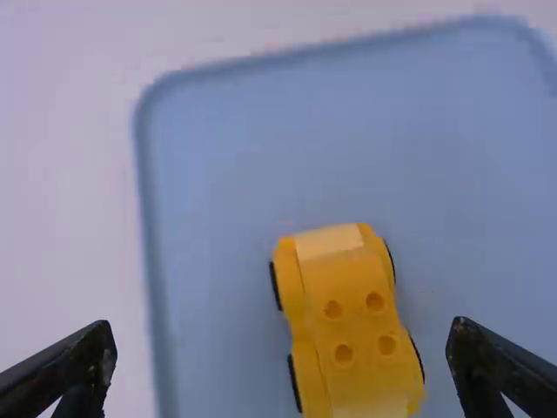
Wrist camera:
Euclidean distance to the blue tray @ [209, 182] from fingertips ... 133 millimetres.
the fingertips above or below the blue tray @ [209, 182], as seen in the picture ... Below.
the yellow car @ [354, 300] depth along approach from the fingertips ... 34 millimetres.
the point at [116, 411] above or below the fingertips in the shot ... Below.
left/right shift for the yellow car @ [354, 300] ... 28 millimetres to the right.
